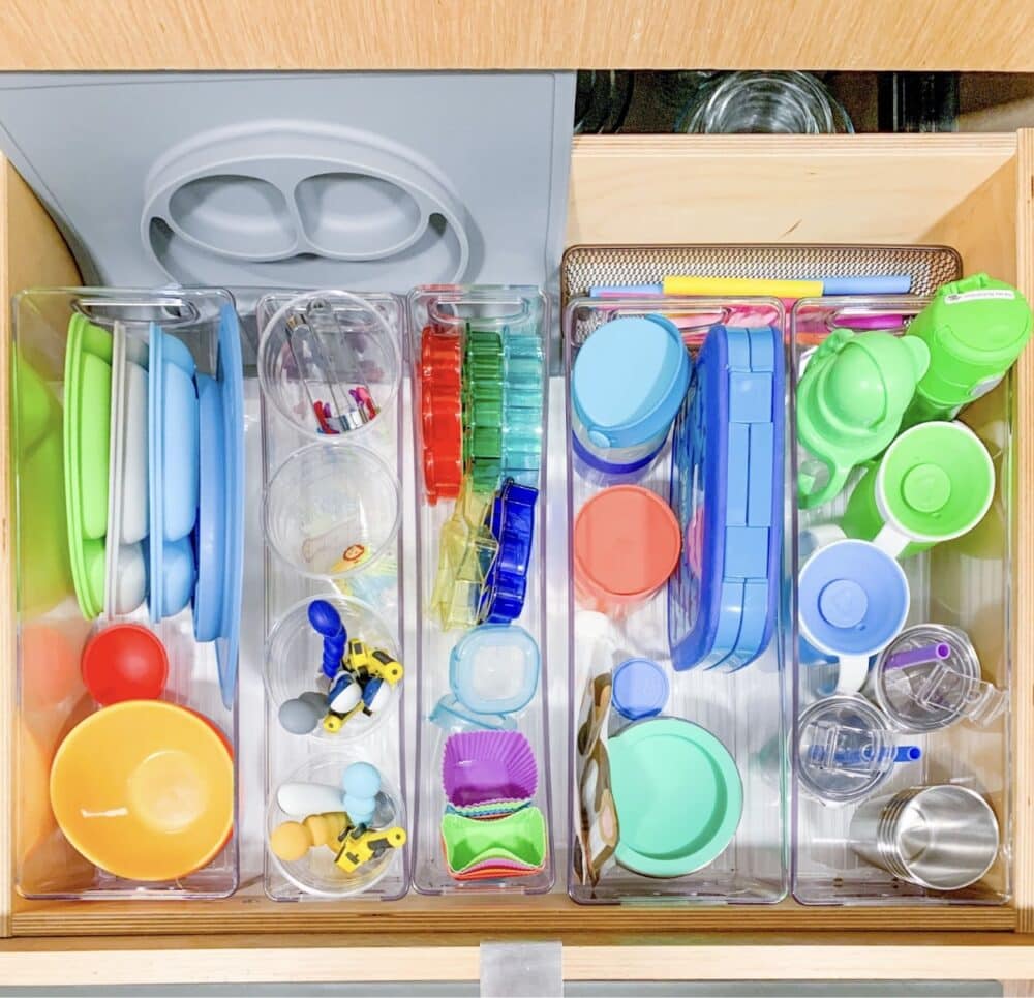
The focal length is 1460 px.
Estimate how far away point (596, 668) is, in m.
0.986
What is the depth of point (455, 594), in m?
0.961
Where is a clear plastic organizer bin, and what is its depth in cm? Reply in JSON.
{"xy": [331, 597], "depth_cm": 95.3}
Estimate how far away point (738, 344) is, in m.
0.843
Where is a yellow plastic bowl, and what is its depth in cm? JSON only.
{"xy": [144, 789], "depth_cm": 96.0}
